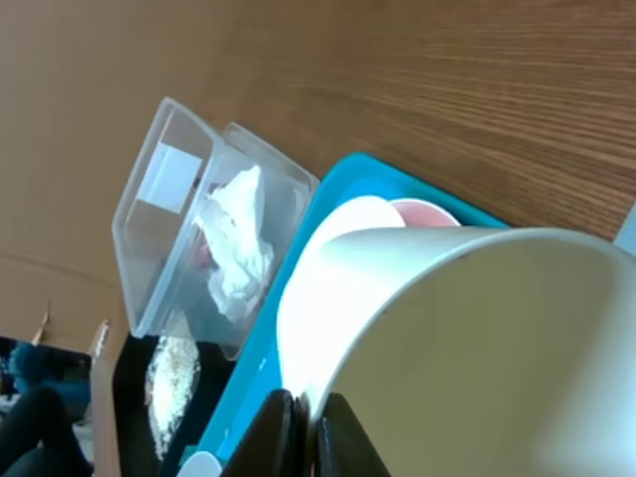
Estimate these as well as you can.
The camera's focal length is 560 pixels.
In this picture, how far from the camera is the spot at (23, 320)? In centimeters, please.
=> 98.9 cm
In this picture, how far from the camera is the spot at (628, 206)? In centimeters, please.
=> 24.9 cm
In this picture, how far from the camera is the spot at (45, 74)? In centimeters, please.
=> 86.4 cm
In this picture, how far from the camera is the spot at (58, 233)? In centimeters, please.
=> 95.9 cm
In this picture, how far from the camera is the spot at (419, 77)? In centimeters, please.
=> 41.8 cm
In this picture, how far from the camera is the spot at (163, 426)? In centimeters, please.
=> 63.1 cm
